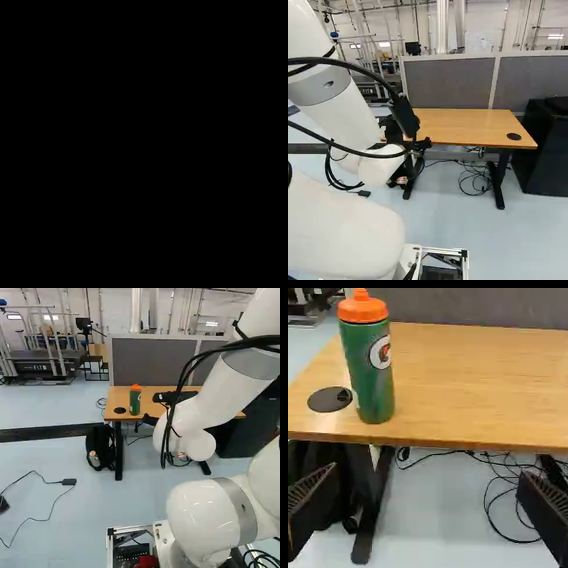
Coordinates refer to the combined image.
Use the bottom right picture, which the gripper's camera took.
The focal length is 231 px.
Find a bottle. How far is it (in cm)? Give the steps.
Pixel: (367, 357)
Endpoints: (345, 358), (390, 353)
Size in pixels = sqrt((390 - 345)^2 + (358 - 353)^2) = 45 px
Actual size ≈ 6.6 cm
Depth = focal length * actual size / size in pixels = 231 * 6.6 / 45 = 33.9 cm
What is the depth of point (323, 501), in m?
0.16
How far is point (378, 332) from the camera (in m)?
0.31
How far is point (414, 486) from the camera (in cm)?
104.4
